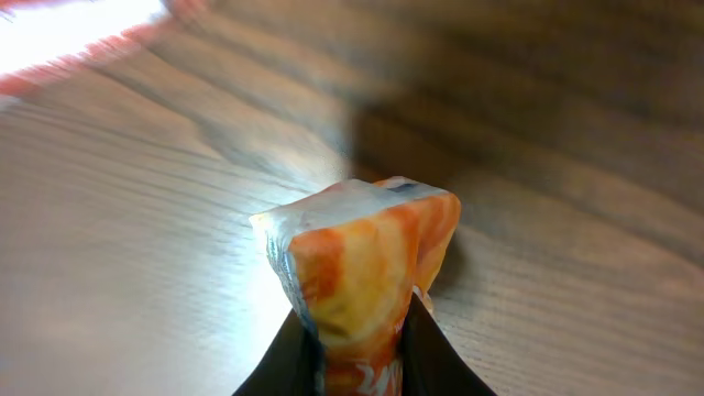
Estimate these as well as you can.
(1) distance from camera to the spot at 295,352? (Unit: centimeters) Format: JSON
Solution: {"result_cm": 6.6}
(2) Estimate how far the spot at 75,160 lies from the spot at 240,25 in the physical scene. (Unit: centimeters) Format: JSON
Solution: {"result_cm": 9.0}
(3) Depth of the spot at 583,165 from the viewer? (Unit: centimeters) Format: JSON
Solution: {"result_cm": 11.3}
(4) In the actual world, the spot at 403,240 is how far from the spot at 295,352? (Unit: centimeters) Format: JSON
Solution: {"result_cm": 3.1}
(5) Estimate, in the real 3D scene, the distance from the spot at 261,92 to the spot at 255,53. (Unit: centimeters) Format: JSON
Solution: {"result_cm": 1.3}
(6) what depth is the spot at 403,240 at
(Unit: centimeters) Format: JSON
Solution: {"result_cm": 7.8}
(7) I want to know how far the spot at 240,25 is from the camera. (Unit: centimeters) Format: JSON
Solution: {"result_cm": 12.0}
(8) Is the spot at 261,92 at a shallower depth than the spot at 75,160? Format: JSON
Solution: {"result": true}
